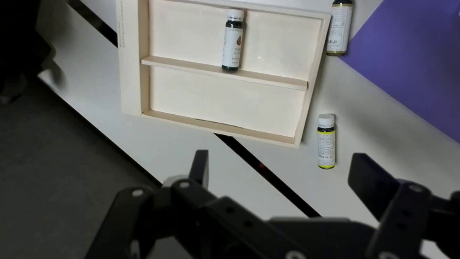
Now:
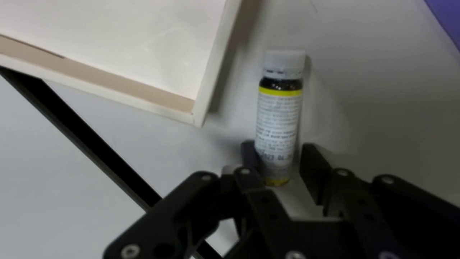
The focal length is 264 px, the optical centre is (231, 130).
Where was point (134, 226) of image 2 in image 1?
on the gripper
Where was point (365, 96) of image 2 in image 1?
[367, 126]
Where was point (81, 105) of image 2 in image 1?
[247, 144]
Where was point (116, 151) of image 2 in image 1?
[261, 161]
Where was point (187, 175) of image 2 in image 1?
[292, 168]
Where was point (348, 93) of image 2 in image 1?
[360, 126]
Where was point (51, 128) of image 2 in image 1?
[235, 155]
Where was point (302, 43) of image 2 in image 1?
[335, 110]
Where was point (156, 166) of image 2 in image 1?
[279, 166]
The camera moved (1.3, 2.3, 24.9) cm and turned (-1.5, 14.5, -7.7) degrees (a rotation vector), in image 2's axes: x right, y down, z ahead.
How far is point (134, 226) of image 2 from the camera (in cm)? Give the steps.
In image 1: it moves with the camera, so can't triangulate
Depth ≈ 8.9 cm
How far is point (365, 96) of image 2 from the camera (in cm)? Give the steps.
In image 1: (367, 126)
Lens distortion: small
With the camera's turn undone = (367, 126) rotated by (1.5, -14.5, 7.7) degrees = (291, 132)
Disparity in x = 291 - 365 = -74 px
Pixels from centre = 291 - 231 = 60 px
Depth = (focal length · move right - pixels from centre · move ahead) / disparity = (264 · 1.3 - 60 · 24.9) / (-74) = (343.2 - 1494) / (-74) = -1150.8 / (-74) = 15.6 cm
